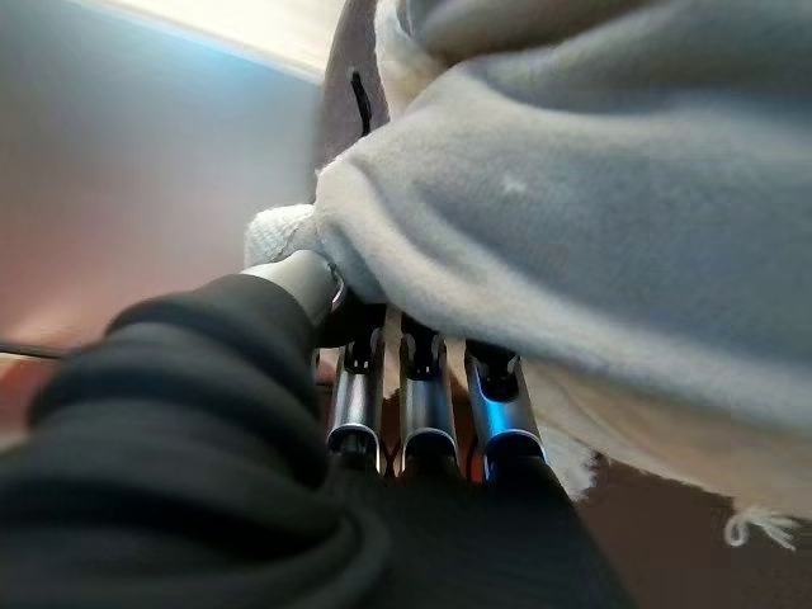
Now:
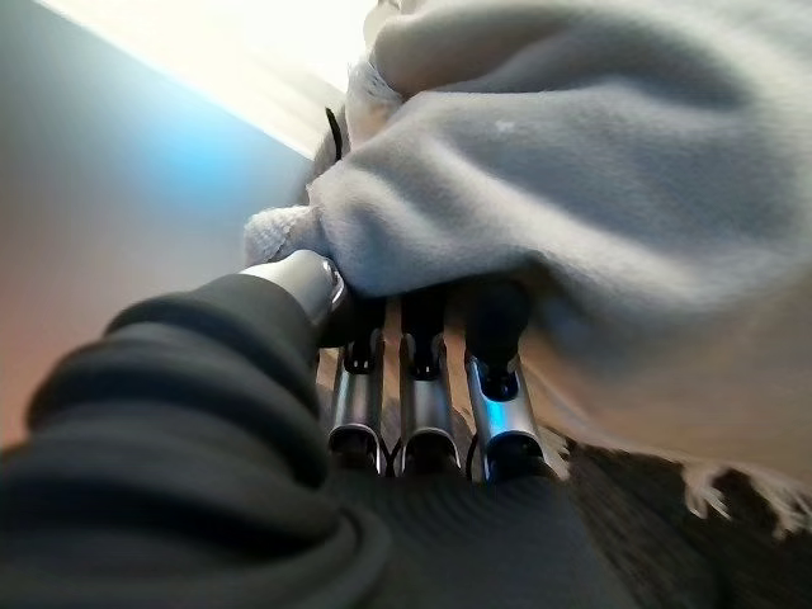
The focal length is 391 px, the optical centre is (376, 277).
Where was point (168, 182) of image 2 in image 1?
[230, 135]
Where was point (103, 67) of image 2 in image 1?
[160, 54]
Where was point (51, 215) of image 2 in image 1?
[162, 179]
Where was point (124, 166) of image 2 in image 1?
[198, 131]
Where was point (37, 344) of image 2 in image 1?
[182, 270]
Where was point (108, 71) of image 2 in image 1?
[164, 56]
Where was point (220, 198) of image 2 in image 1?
[270, 140]
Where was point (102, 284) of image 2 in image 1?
[209, 223]
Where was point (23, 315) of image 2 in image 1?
[168, 252]
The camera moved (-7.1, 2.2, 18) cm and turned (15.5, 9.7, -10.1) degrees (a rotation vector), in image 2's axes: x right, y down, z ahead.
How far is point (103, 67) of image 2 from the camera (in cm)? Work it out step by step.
Same point in image 1: (160, 54)
Lens distortion: too large to triangulate
Estimated depth ≈ 58.9 cm
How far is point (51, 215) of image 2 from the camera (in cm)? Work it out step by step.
Same point in image 1: (162, 179)
Lens distortion: too large to triangulate
Estimated depth ≈ 61.0 cm
